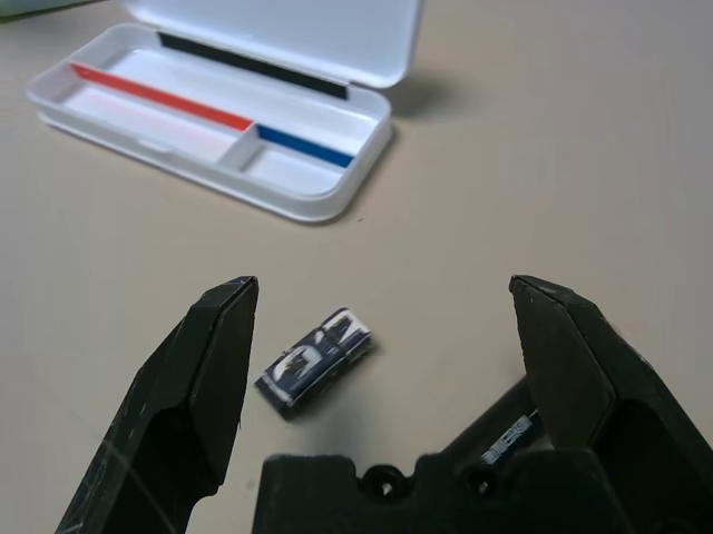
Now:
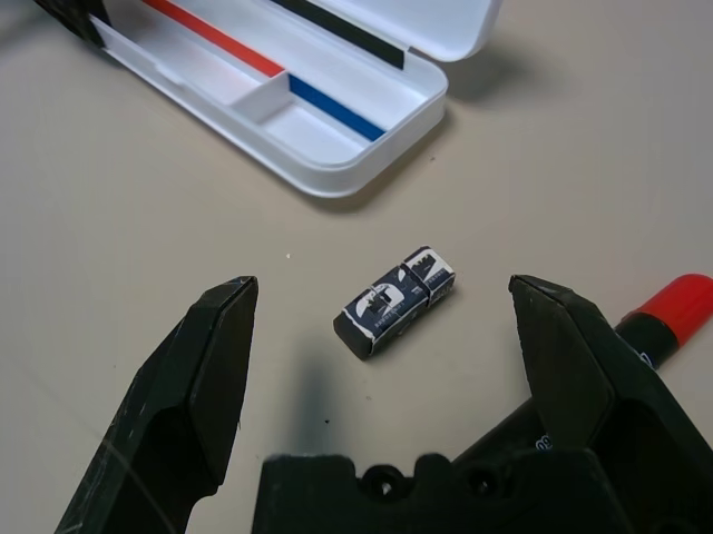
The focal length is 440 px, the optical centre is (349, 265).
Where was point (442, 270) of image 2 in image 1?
[358, 331]
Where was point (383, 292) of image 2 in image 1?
[301, 354]
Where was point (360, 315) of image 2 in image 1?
[278, 378]
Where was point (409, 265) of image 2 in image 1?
[326, 327]
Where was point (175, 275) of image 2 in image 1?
[109, 345]
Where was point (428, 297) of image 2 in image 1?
[345, 357]
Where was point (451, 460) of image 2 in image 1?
hidden
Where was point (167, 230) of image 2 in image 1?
[103, 301]
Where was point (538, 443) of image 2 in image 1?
hidden
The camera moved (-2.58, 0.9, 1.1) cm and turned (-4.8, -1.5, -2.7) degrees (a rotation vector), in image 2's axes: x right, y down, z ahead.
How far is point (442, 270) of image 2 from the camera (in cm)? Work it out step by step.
Match in image 1: (358, 331)
Lens distortion: small
Without the rotation = (358, 331) rotated by (4.8, 1.5, 2.7) degrees = (367, 294)
Disparity in x = 367 - 442 = -75 px
Pixels from centre = 367 - 349 = 18 px
Depth = (focal length × move right - pixels from centre × move ahead) / disparity = (440 × (-2.58) - 18 × 1.1) / (-75) = (-1135.2 - 19.8) / (-75) = -1155 / (-75) = 15.4 cm
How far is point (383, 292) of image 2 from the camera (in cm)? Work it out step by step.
Match in image 1: (301, 354)
Lens distortion: small
Without the rotation = (301, 354) rotated by (4.8, 1.5, 2.7) degrees = (310, 314)
Disparity in x = 310 - 383 = -73 px
Pixels from centre = 310 - 349 = -39 px
Depth = (focal length × move right - pixels from centre × move ahead) / disparity = (440 × (-2.58) - (-39) × 1.1) / (-73) = (-1135.2 - (-42.9)) / (-73) = -1092.3 / (-73) = 15.0 cm
